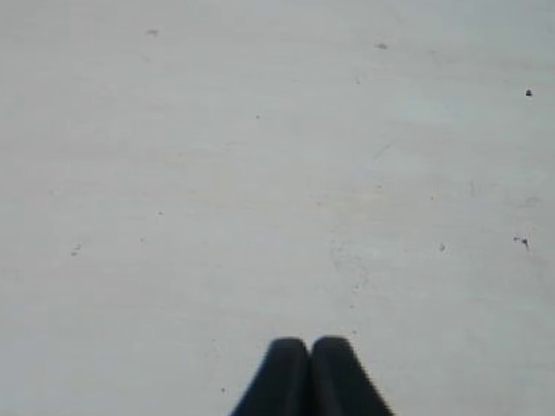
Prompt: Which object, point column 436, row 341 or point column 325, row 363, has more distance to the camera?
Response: Point column 436, row 341

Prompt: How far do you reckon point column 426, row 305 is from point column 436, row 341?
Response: 2.3 cm

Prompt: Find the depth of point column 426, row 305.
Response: 35.7 cm

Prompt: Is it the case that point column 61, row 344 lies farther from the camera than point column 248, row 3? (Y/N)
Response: N

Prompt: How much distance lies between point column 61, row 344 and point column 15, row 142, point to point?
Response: 14.3 cm

